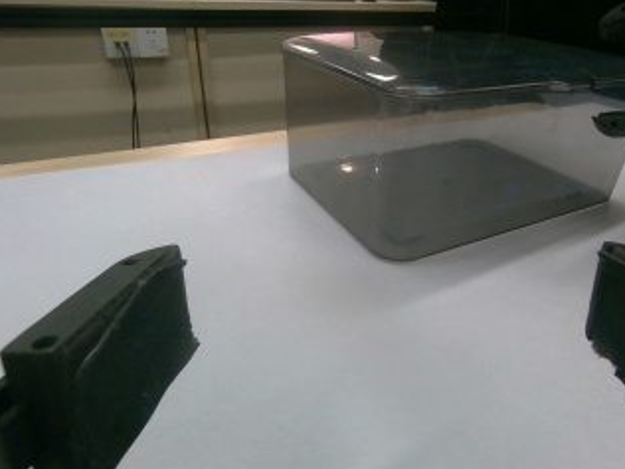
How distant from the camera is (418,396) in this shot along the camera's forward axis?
6.90 inches

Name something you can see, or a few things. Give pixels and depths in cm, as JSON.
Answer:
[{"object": "grey box", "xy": [459, 125], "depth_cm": 21.9}]

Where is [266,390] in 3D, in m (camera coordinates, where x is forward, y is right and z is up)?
(0.179, -0.019, -0.065)

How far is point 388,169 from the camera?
22.8 centimetres

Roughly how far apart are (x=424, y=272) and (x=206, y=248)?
133 millimetres

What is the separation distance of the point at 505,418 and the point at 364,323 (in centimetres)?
7.5

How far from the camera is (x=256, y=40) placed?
1444 mm

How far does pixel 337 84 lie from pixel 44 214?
8.53 inches

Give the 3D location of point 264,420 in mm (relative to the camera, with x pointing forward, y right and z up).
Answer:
(168, -18, -72)

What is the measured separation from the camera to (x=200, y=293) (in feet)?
0.764

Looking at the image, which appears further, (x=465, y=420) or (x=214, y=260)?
(x=214, y=260)

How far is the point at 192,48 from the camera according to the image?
1.356 metres

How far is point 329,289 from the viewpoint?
235mm

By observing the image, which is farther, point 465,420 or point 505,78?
point 505,78

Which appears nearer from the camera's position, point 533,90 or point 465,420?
point 465,420

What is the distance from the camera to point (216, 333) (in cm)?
20.8

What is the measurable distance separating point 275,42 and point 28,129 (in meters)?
0.794

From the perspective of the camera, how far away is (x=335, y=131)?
26.8 cm
